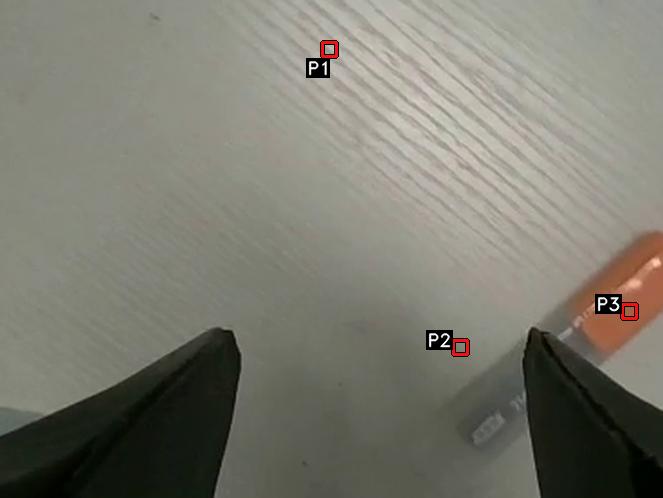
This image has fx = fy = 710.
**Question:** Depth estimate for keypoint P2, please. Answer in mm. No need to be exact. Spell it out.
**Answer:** Two hundred fifty-one millimetres.

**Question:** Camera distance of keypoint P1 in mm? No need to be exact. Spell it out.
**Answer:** Two hundred fifty-two millimetres.

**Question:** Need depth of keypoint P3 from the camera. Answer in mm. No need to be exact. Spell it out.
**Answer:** Two hundred thirty-one millimetres.

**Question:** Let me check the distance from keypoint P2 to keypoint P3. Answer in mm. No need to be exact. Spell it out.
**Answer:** Sixty millimetres.

